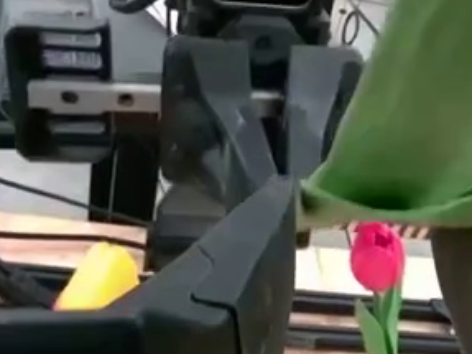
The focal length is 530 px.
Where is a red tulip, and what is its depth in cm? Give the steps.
Location: (377, 249)
Endpoints: (351, 257), (403, 257)
Size in pixels = 403 - 351 = 52 px
True size ~ 3.0 cm
Depth = focal length * true size / size in pixels = 530 * 3.0 / 52 = 30.6 cm
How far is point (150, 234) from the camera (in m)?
0.546
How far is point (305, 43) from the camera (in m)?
0.229
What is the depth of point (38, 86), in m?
0.201
